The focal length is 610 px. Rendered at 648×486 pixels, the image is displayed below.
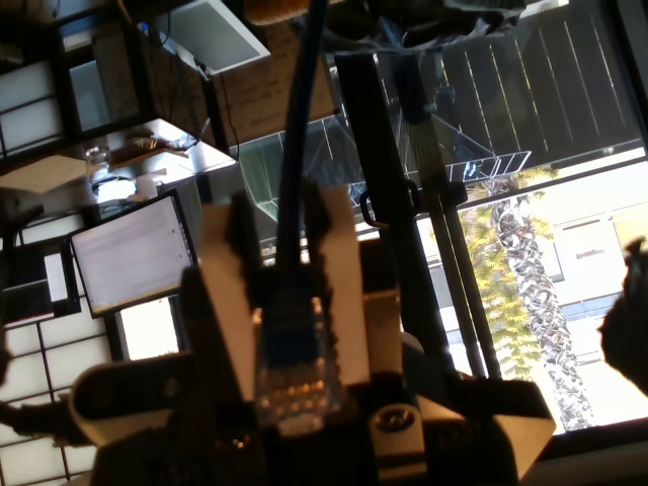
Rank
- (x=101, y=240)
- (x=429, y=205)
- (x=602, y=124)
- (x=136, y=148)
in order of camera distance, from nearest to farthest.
(x=136, y=148) < (x=101, y=240) < (x=429, y=205) < (x=602, y=124)

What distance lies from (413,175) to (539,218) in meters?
0.778

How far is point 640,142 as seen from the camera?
9.121 feet

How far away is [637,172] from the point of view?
285.7cm

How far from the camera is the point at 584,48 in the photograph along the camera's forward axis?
2751mm

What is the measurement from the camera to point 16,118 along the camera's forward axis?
2.313 meters

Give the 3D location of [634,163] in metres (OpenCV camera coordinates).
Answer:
(1.396, -0.372, 2.777)

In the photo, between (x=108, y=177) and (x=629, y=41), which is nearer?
(x=108, y=177)

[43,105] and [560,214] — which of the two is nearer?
[43,105]

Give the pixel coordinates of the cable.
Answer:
[295, 152]

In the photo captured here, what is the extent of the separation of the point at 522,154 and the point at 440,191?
0.639 meters

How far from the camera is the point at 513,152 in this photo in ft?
9.227

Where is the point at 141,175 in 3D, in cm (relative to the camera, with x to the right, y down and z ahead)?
(-56.0, -22.1, 192.0)

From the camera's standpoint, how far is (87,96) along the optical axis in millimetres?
2361

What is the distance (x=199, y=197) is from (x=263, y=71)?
23.48 inches

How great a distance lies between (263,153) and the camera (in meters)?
2.622

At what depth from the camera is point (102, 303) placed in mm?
2073

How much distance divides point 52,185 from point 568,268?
2254 mm
